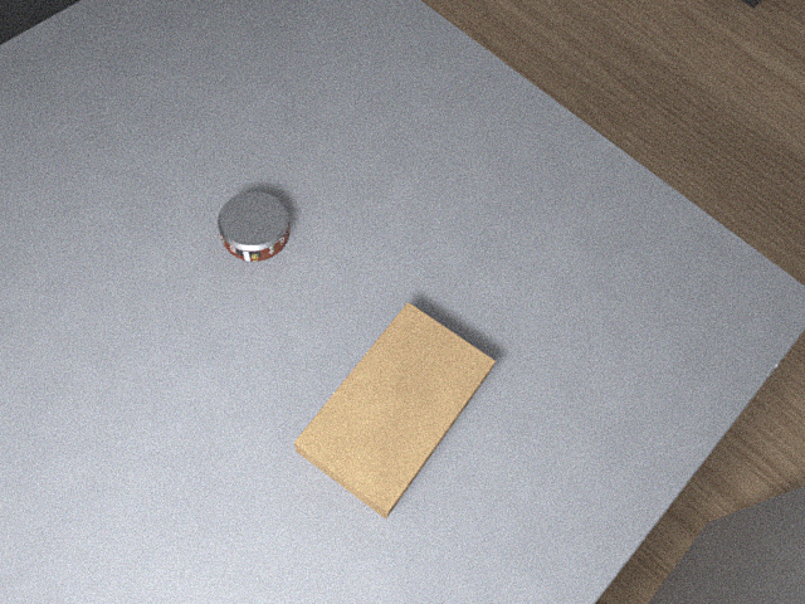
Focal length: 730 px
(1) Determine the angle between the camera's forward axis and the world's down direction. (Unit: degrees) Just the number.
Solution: 27
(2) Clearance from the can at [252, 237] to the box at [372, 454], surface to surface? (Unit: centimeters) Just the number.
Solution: 17.2
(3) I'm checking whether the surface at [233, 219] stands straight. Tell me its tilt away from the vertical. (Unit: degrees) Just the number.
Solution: 90
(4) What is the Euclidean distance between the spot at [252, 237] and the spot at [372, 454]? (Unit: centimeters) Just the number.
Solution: 30.1
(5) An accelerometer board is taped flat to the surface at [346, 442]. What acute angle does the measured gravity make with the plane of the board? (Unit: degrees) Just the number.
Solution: 90
